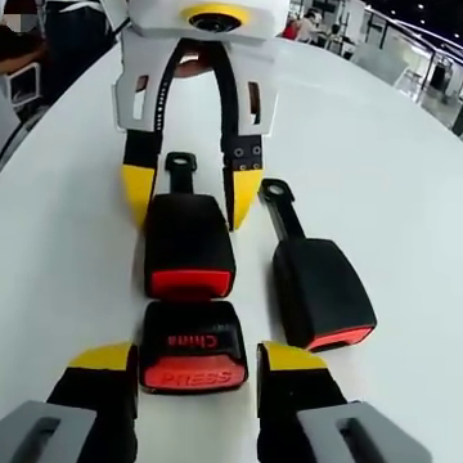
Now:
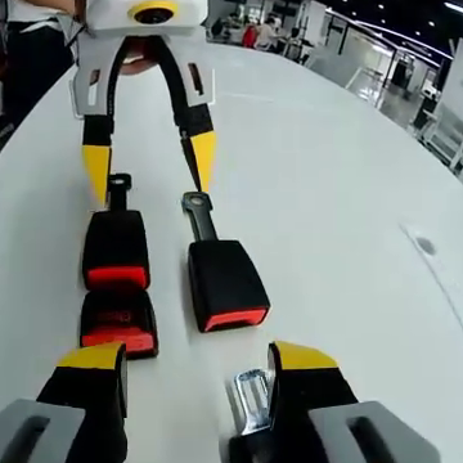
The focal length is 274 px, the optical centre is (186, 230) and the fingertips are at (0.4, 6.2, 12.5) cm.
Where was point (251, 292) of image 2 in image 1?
[357, 307]
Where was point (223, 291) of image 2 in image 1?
[325, 304]
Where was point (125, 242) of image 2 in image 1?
[197, 237]
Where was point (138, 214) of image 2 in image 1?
[211, 199]
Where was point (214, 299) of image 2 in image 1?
[315, 314]
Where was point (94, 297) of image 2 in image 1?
[163, 312]
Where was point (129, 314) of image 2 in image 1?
[214, 339]
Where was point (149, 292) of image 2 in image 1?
[234, 306]
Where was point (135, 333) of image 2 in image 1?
[222, 364]
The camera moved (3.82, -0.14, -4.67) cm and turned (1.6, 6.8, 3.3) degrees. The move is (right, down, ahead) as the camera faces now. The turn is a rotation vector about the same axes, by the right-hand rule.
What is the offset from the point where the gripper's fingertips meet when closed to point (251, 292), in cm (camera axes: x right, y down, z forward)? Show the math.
In image 1: (357, 307)
Lens distortion: too large to triangulate
Estimated depth ≈ 18.8 cm
Right of the camera ≈ 4.6 cm
Down from the camera ≈ 4.5 cm
Offset = (right, down, depth) − fingertips = (4.6, 4.5, 18.8) − (0.4, 6.2, 12.5) = (4.2, -1.7, 6.3) cm
Between the fingers? no
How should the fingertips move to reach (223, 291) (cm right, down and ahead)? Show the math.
In image 1: (325, 304)
Lens distortion: too large to triangulate
Estimated depth ≈ 18.7 cm
Right of the camera = (x − centre x) × depth ÷ focal length = (223 − 186) × 18.7 ÷ 274 = 2.5 cm
Down from the camera = (y − centre y) × depth ÷ focal length = (291 − 230) × 18.7 ÷ 274 = 4.2 cm
Offset = (right, down, depth) − fingertips = (2.5, 4.2, 18.7) − (0.4, 6.2, 12.5) = (2.1, -2.0, 6.2) cm
Between the fingers? no
